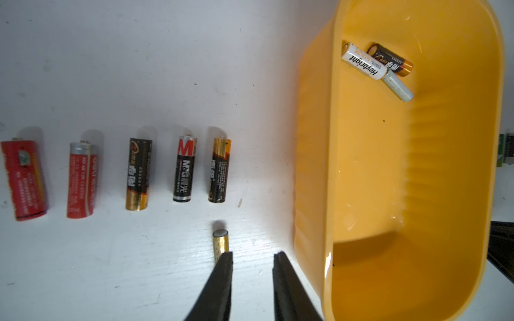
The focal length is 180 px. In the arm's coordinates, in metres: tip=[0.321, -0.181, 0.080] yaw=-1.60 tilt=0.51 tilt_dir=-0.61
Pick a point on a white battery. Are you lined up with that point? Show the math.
White battery: at (354, 56)
Spot straight below the gripper: (232, 214)
Offset right in the picture: about 0.112 m
Offset up in the picture: about 0.135 m
Picture right, in the arm's axes = (cos(yaw), sin(yaw)) = (cos(-1.60), sin(-1.60)) = (-0.029, -1.000)
Picture up, in the arm's axes = (-sin(yaw), cos(yaw)) = (1.000, -0.029)
Move = offset right * picture right + offset up * picture up = 0.112 * (-0.029, -1.000) + 0.135 * (1.000, -0.029) = (0.132, -0.116) m
Target = tip + move = (0.321, -0.181) + (0.132, -0.116) = (0.453, -0.297) m
Length of the move = sqrt(0.132^2 + (-0.116)^2) = 0.176 m
Lined up (within 0.02 m)? 0.176 >= 0.02, so no
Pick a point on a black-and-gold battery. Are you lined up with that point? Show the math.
Black-and-gold battery: at (140, 154)
Spot straight below the gripper: (232, 214)
Offset right in the picture: about -0.068 m
Offset up in the picture: about 0.051 m
Picture right, in the arm's axes = (cos(yaw), sin(yaw)) = (cos(-1.60), sin(-1.60)) = (-0.029, -1.000)
Picture up, in the arm's axes = (-sin(yaw), cos(yaw)) = (1.000, -0.029)
Move = offset right * picture right + offset up * picture up = -0.068 * (-0.029, -1.000) + 0.051 * (1.000, -0.029) = (0.053, 0.067) m
Target = tip + move = (0.321, -0.181) + (0.053, 0.067) = (0.374, -0.114) m
Length of the move = sqrt(0.053^2 + 0.067^2) = 0.085 m
Lined up (within 0.02 m)? 0.085 >= 0.02, so no
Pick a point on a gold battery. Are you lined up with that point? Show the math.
Gold battery: at (220, 235)
Spot straight below the gripper: (232, 214)
Offset right in the picture: about -0.012 m
Offset up in the picture: about -0.012 m
Picture right, in the arm's axes = (cos(yaw), sin(yaw)) = (cos(-1.60), sin(-1.60)) = (-0.029, -1.000)
Picture up, in the arm's axes = (-sin(yaw), cos(yaw)) = (1.000, -0.029)
Move = offset right * picture right + offset up * picture up = -0.012 * (-0.029, -1.000) + (-0.012) * (1.000, -0.029) = (-0.012, 0.012) m
Target = tip + move = (0.321, -0.181) + (-0.012, 0.012) = (0.309, -0.169) m
Length of the move = sqrt((-0.012)^2 + 0.012^2) = 0.017 m
Lined up (within 0.02 m)? 0.017 < 0.02, so yes
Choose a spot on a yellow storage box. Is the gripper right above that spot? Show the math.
Yellow storage box: at (395, 162)
Spot straight below the gripper: (232, 214)
Offset right in the picture: about 0.183 m
Offset up in the picture: about 0.040 m
Picture right, in the arm's axes = (cos(yaw), sin(yaw)) = (cos(-1.60), sin(-1.60)) = (-0.029, -1.000)
Picture up, in the arm's axes = (-sin(yaw), cos(yaw)) = (1.000, -0.029)
Move = offset right * picture right + offset up * picture up = 0.183 * (-0.029, -1.000) + 0.040 * (1.000, -0.029) = (0.035, -0.184) m
Target = tip + move = (0.321, -0.181) + (0.035, -0.184) = (0.356, -0.365) m
Length of the move = sqrt(0.035^2 + (-0.184)^2) = 0.187 m
Lined up (within 0.02 m)? 0.187 >= 0.02, so no
